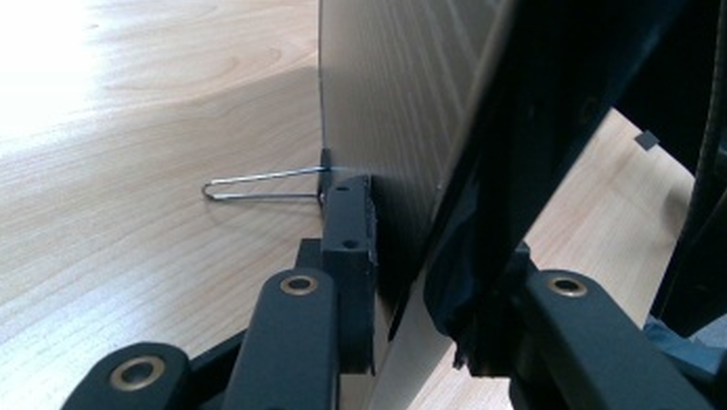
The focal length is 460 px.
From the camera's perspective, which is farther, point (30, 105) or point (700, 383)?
point (30, 105)

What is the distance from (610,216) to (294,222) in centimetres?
30.6

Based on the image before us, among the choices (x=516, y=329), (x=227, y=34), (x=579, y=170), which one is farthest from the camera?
(x=579, y=170)

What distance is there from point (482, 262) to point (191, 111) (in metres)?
0.268

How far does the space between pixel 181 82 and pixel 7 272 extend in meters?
0.161

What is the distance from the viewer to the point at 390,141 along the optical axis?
9.5cm

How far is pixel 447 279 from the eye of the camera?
0.246 feet

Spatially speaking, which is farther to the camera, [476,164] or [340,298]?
[340,298]

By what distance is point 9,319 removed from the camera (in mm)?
187

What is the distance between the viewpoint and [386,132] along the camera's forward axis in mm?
100

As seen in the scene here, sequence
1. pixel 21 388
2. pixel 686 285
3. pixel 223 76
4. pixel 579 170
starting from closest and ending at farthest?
pixel 21 388
pixel 223 76
pixel 579 170
pixel 686 285

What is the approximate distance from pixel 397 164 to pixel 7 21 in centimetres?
31.3

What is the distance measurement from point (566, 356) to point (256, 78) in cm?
32.0

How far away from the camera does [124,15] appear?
0.323 m

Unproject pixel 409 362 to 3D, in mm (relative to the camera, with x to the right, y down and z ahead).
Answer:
(10, 33, 95)

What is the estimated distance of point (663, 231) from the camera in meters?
0.441

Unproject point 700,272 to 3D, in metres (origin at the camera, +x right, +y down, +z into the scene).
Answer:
(0.351, 0.071, 0.473)

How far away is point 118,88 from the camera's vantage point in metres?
0.282

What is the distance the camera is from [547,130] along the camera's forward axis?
5.5cm

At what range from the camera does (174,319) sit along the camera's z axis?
0.701 feet

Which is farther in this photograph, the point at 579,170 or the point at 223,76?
the point at 579,170

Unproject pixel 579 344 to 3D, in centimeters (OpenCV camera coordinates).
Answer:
(3.0, 1.9, 6.2)

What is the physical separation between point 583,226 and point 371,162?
12.80 inches
